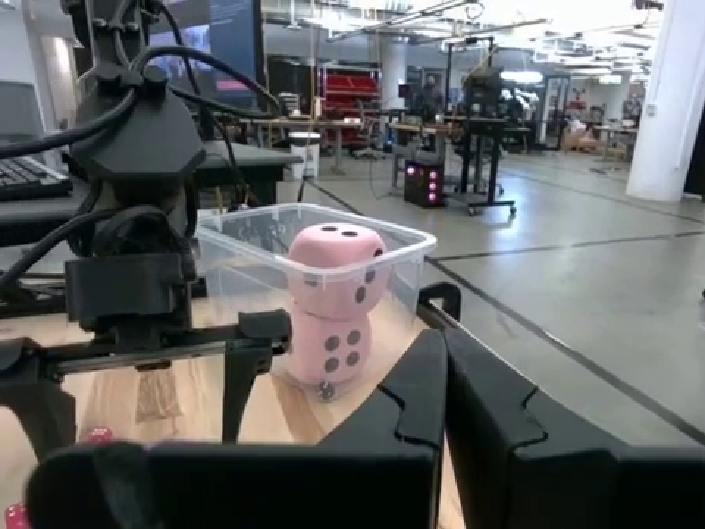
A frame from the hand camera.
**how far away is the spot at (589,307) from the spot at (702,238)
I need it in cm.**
247.7 centimetres

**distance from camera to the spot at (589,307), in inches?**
109.0 inches

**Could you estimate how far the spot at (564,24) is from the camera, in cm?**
567.8 centimetres

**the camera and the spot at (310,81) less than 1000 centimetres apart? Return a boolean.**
true

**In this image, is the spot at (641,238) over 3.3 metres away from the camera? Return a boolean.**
true

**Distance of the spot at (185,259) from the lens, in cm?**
29.7 centimetres

